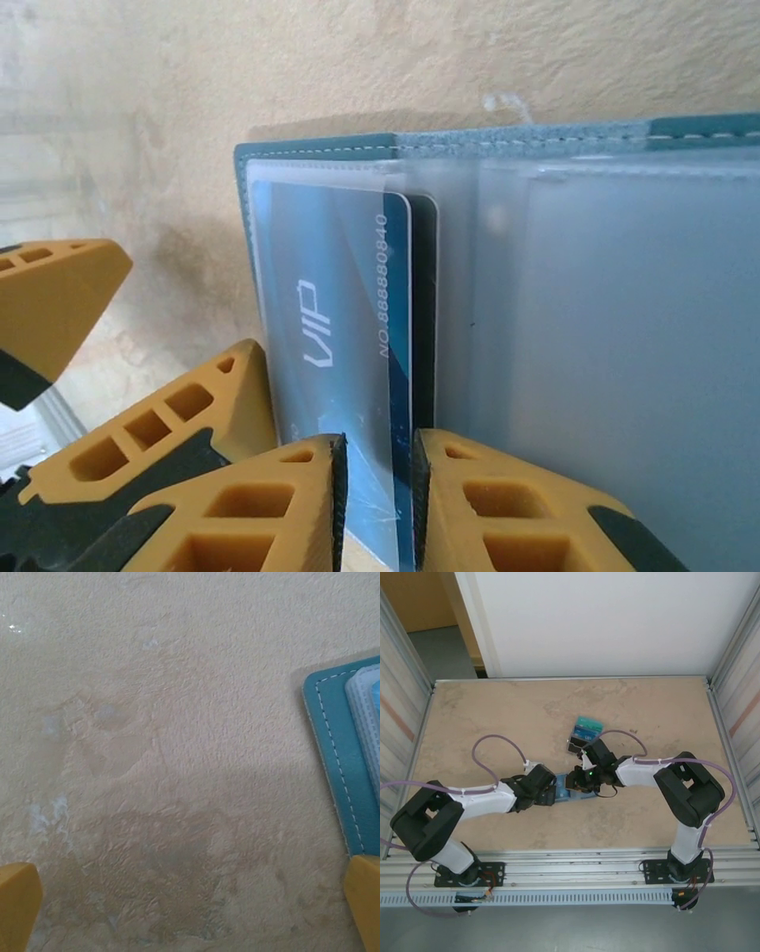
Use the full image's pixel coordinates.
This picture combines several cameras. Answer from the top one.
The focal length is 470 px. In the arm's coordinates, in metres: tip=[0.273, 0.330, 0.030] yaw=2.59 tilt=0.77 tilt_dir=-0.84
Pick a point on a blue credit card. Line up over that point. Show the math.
Blue credit card: pixel (321, 321)
Spot straight below the gripper: (392, 444)
Error right in the picture ≈ -0.021 m
Error up in the picture ≈ 0.022 m
Picture right, in the arm's axes = (cos(yaw), sin(yaw)) = (cos(2.59), sin(2.59)) = (-0.852, 0.524)
Picture up, in the arm's axes = (-sin(yaw), cos(yaw)) = (-0.524, -0.852)
Move = error right · picture right + error up · picture up = -0.021 · (-0.852, 0.524) + 0.022 · (-0.524, -0.852) = (0.006, -0.030) m
Target = tip + move = (0.273, 0.330) + (0.006, -0.030) = (0.279, 0.300) m
Distance to move = √(0.006² + (-0.030)²) = 0.031 m
Already lined up (within 0.02 m)? 0.031 ≥ 0.02, so no
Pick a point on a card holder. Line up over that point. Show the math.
Card holder: pixel (570, 298)
Spot straight below the gripper: (392, 444)
Error right in the picture ≈ 0.030 m
Error up in the picture ≈ 0.037 m
Picture right, in the arm's axes = (cos(yaw), sin(yaw)) = (cos(2.59), sin(2.59)) = (-0.852, 0.524)
Picture up, in the arm's axes = (-sin(yaw), cos(yaw)) = (-0.524, -0.852)
Move = error right · picture right + error up · picture up = 0.030 · (-0.852, 0.524) + 0.037 · (-0.524, -0.852) = (-0.045, -0.016) m
Target = tip + move = (0.273, 0.330) + (-0.045, -0.016) = (0.228, 0.314) m
Distance to move = √((-0.045)² + (-0.016)²) = 0.048 m
Already lined up (within 0.02 m)? 0.048 ≥ 0.02, so no
